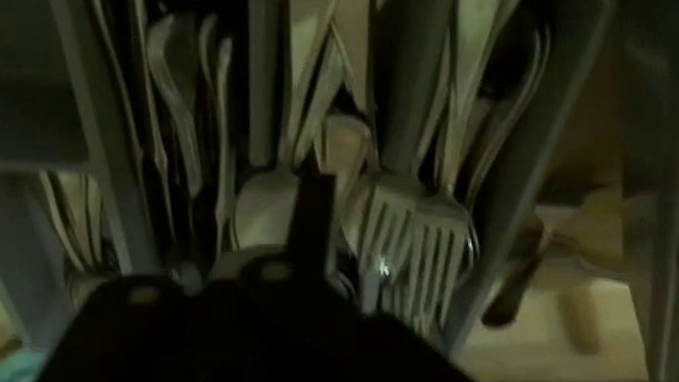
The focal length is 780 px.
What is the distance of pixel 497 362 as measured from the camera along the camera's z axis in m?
0.609

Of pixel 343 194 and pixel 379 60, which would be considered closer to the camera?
pixel 379 60

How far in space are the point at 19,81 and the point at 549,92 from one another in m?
0.223

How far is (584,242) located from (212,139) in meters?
0.239

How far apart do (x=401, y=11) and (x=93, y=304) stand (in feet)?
0.684

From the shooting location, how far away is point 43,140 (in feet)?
1.066

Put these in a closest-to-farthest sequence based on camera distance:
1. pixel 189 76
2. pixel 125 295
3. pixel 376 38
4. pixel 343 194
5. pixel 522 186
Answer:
pixel 125 295, pixel 189 76, pixel 376 38, pixel 522 186, pixel 343 194

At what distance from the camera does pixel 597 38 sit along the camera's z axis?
0.268 meters

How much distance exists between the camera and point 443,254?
1.315ft

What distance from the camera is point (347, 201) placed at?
1.283 feet

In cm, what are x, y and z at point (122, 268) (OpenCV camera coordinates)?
(-10.8, 3.8, 39.9)

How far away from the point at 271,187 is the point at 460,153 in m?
0.089

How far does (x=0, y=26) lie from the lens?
313mm

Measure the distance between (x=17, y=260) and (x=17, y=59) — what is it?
4.50 inches

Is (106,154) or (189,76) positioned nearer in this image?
(189,76)

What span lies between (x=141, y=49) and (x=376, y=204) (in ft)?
0.487

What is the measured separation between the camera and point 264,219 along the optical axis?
1.262ft

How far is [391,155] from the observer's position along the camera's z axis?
358 mm

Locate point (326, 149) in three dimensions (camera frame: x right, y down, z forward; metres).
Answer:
(-0.006, -0.019, 0.360)

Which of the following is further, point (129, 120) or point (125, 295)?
point (129, 120)

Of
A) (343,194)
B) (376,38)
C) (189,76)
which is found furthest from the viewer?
(343,194)

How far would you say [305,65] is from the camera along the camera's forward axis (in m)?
0.315

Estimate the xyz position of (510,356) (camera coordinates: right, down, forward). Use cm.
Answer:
(13.0, 12.5, 60.1)
